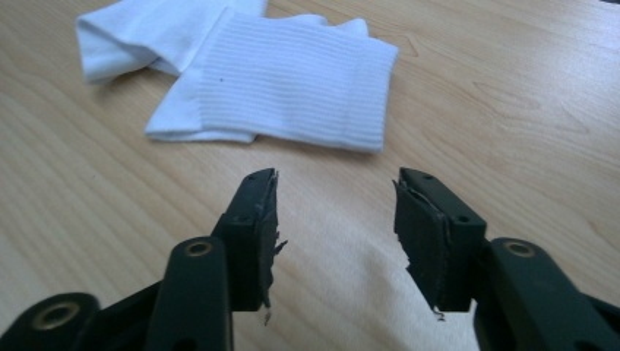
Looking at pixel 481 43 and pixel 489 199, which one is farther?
pixel 481 43

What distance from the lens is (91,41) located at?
185 millimetres

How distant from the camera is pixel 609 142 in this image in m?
0.161

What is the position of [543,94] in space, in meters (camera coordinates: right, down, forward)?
(0.132, -0.045, 0.177)

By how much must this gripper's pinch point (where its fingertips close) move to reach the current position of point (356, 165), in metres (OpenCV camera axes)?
(0.016, -0.011, 0.055)

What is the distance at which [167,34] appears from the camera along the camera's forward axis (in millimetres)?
189

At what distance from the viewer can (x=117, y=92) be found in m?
0.206

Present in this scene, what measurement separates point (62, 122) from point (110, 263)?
107 mm

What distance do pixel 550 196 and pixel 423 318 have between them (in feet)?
0.282

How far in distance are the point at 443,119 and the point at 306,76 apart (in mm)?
79

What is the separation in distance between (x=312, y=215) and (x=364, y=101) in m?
0.065

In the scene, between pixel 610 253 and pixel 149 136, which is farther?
pixel 149 136

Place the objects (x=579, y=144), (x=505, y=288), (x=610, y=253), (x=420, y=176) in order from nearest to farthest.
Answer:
1. (x=505, y=288)
2. (x=420, y=176)
3. (x=610, y=253)
4. (x=579, y=144)

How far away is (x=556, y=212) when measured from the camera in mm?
147

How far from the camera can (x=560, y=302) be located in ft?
0.177

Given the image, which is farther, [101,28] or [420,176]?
[101,28]

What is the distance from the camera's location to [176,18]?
0.194 metres

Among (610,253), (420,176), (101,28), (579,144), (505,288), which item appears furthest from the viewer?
(101,28)

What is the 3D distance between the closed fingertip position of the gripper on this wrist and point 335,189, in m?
0.050

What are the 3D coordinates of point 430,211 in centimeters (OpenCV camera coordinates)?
(3.1, 0.9, 8.0)

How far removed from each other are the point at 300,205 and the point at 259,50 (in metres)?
0.092

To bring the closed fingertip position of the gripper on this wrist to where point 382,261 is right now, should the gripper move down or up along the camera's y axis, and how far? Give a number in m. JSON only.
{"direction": "down", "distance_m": 0.032}

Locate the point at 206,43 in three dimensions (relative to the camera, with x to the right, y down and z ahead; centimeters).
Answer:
(-6.3, -8.1, 19.3)

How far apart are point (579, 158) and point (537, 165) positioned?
21mm

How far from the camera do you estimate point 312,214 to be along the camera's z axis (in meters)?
0.157

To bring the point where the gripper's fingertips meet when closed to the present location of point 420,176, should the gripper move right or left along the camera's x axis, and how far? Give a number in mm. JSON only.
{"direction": "right", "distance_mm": 24}

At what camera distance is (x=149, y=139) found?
0.611 feet
